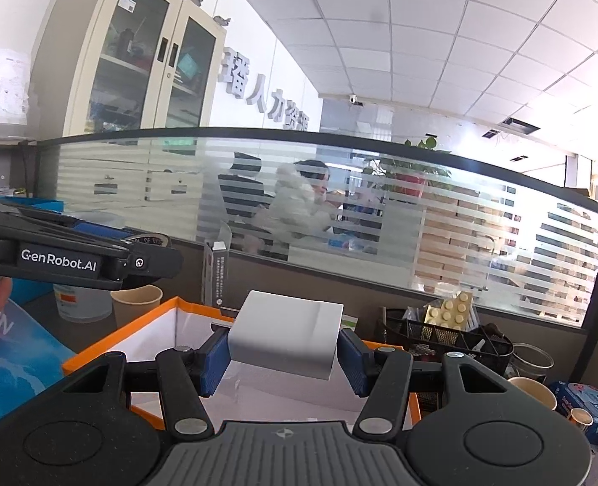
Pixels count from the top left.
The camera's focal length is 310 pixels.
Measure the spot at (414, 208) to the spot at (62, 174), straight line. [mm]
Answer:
898 millimetres
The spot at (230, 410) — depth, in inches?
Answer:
12.7 inches
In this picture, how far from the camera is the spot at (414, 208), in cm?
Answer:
45.1 centimetres
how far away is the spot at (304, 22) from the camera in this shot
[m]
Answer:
2.471 metres
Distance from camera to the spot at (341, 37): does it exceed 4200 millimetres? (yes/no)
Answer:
no
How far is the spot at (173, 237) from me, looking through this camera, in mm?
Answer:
579 millimetres
